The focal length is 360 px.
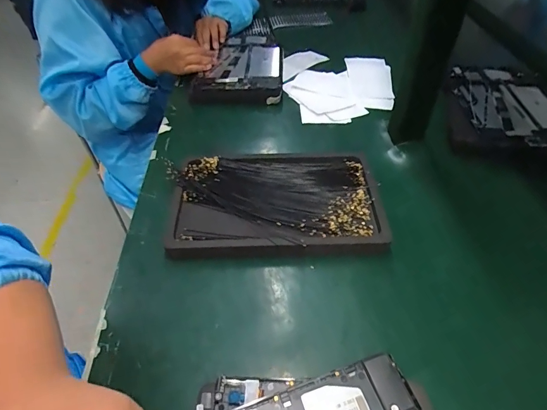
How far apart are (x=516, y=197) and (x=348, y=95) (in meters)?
0.309

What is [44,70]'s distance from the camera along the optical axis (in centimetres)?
66.9

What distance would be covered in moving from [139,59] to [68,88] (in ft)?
0.461

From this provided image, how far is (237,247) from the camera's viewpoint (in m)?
0.385

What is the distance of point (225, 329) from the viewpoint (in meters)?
0.343

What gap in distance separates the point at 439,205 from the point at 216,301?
284mm

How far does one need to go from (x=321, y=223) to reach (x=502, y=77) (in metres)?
0.482

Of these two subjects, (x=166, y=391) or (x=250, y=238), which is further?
(x=250, y=238)

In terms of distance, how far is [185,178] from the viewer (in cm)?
45.6

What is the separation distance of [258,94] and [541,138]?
421 mm

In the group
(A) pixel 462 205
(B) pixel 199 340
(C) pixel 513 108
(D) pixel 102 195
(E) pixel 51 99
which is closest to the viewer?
(B) pixel 199 340

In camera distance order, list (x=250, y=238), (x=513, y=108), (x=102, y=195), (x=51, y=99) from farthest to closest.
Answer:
(x=102, y=195) > (x=51, y=99) > (x=513, y=108) > (x=250, y=238)

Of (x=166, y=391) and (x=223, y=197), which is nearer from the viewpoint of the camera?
(x=166, y=391)

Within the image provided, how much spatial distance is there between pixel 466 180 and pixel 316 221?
0.209 metres

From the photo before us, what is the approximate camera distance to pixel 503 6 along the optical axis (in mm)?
1608

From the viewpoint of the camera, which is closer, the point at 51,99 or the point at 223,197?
the point at 223,197

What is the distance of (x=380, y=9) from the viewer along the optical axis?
34.63 inches

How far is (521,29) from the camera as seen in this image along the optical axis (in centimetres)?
168.1

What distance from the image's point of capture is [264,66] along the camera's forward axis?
66.9cm

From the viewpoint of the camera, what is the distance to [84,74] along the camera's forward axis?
66.1cm

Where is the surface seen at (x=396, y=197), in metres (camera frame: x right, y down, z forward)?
(0.149, -0.009, 0.434)

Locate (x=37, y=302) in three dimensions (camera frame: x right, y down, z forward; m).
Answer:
(-0.162, 0.067, 0.247)

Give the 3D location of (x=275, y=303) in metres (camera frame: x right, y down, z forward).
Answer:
(0.002, 0.098, 0.358)
